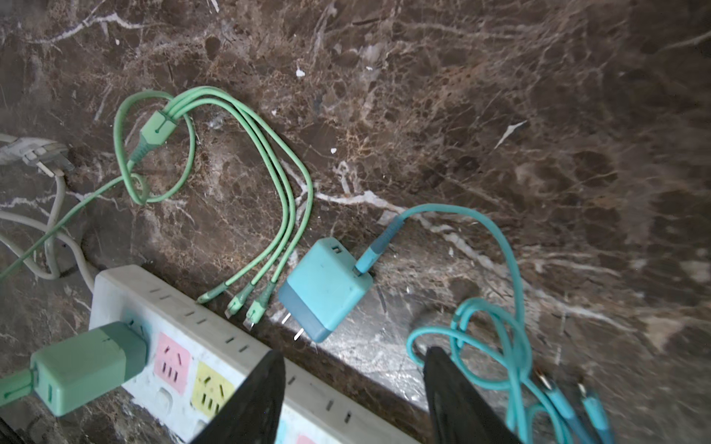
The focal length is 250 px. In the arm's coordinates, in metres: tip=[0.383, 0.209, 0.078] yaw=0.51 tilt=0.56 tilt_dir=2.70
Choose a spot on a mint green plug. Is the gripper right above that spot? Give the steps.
Mint green plug: at (88, 365)
Spot straight below the gripper: (391, 305)
Error right in the image ≈ -0.185 m
Error up in the image ≈ -0.040 m
Image right, in the arm's axes = (cos(yaw), sin(yaw)) = (cos(0.51), sin(0.51)) = (0.873, 0.488)
Image up, in the arm's axes = (-sin(yaw), cos(yaw)) = (-0.488, 0.873)
Move = error right * image right + error up * image up = -0.185 * (0.873, 0.488) + (-0.040) * (-0.488, 0.873) = (-0.142, -0.125) m
Goal = tip + move = (0.383, 0.209) + (-0.142, -0.125) = (0.241, 0.084) m
Distance to move = sqrt((-0.142)^2 + (-0.125)^2) = 0.189 m
Lined up (within 0.02 m)? 0.189 >= 0.02, so no
